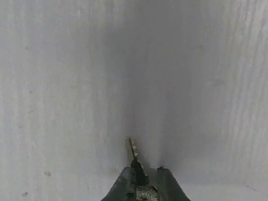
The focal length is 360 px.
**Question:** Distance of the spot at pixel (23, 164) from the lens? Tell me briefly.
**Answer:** From the viewpoint of this photo, the spot at pixel (23, 164) is 155 mm away.

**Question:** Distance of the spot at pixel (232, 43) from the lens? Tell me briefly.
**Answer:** From the viewpoint of this photo, the spot at pixel (232, 43) is 125 mm away.

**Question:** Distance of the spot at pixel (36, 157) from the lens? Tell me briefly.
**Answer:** From the viewpoint of this photo, the spot at pixel (36, 157) is 153 mm away.

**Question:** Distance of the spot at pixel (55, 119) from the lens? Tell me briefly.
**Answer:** From the viewpoint of this photo, the spot at pixel (55, 119) is 145 mm away.

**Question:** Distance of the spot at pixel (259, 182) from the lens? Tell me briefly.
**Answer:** From the viewpoint of this photo, the spot at pixel (259, 182) is 145 mm away.

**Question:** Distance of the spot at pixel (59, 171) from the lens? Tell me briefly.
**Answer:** From the viewpoint of this photo, the spot at pixel (59, 171) is 154 mm away.

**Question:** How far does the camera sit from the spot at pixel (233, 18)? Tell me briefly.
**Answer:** In this image, the depth of the spot at pixel (233, 18) is roughly 122 mm.

